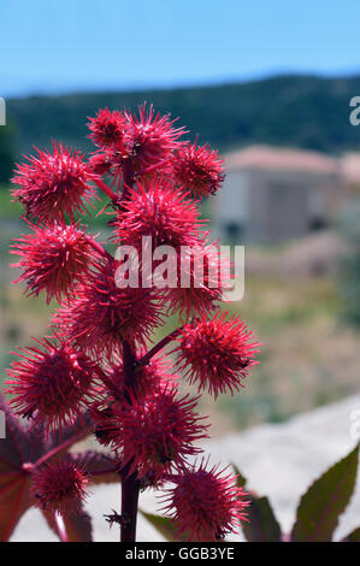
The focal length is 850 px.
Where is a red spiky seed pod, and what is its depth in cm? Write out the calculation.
Position in the image: (108, 313)
Opposite edges: (53, 324), (160, 304)
Size in pixels = √((160 - 53)² + (324 - 304)²) = 109 px
Actual size ≈ 3.3 cm
Depth = focal length · actual size / size in pixels = 850 · 3.3 / 109 = 25.7 cm
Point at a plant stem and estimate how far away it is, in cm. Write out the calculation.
Position in the image: (128, 479)
Opposite edges: (125, 340), (130, 540)
Size in pixels = √((130 - 125)² + (540 - 340)²) = 200 px
Actual size ≈ 6.6 cm
Depth = focal length · actual size / size in pixels = 850 · 6.6 / 200 = 28.1 cm
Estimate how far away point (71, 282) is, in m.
0.265
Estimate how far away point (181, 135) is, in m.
0.288
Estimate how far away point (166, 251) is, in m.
0.255
